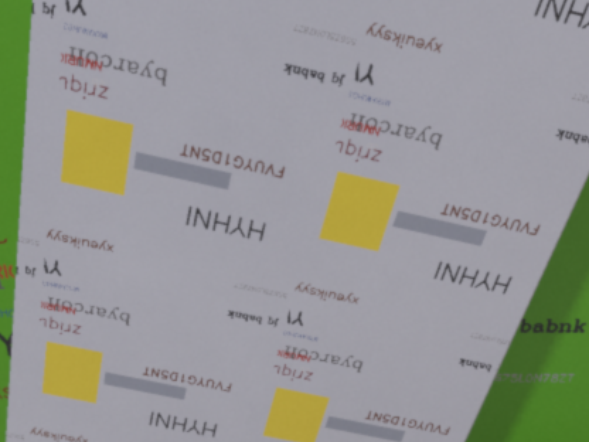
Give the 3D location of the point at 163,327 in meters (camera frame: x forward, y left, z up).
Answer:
(0.204, 0.044, -0.036)

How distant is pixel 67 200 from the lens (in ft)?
0.612

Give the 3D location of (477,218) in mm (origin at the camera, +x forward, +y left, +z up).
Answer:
(191, -56, 0)

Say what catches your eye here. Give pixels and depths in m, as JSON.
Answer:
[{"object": "book", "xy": [278, 225], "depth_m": 0.191}]

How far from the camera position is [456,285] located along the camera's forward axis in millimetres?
200

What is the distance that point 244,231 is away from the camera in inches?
7.54

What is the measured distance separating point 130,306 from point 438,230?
10.2cm

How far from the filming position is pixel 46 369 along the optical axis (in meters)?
0.209

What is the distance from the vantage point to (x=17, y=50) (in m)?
0.187

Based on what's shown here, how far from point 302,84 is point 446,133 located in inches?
1.74

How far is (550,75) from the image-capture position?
6.93 inches

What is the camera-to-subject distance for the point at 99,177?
0.604 ft

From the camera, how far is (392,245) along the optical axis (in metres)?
0.194
